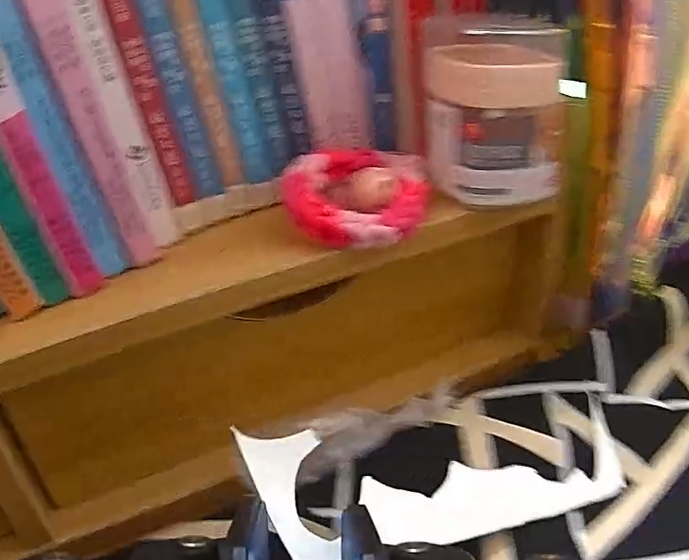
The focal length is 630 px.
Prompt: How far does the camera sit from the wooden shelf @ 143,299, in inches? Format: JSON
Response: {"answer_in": 7.5}

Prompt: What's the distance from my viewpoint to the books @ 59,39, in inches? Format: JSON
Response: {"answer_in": 6.5}

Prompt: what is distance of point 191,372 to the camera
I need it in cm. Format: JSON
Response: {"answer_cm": 21.5}

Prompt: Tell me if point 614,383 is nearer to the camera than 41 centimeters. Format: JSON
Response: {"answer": true}

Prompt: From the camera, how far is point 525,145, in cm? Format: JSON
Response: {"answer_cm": 21.8}

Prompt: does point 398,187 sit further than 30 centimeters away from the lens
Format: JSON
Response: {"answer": false}

